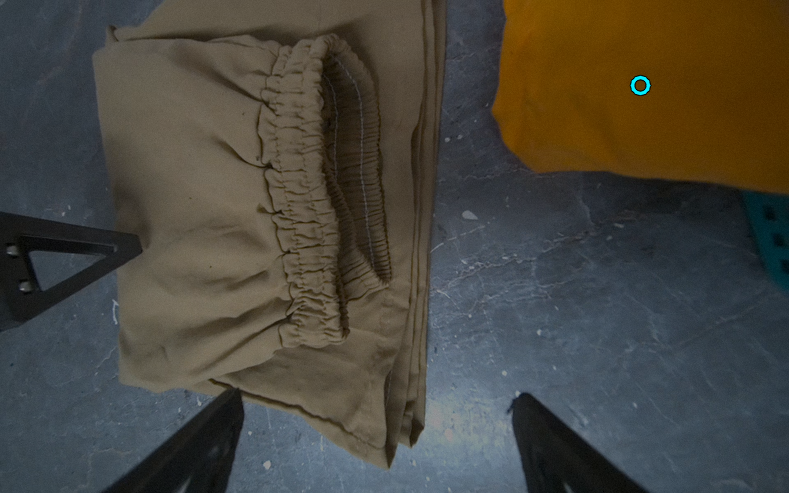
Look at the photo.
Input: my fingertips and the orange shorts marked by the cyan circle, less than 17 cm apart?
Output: Yes.
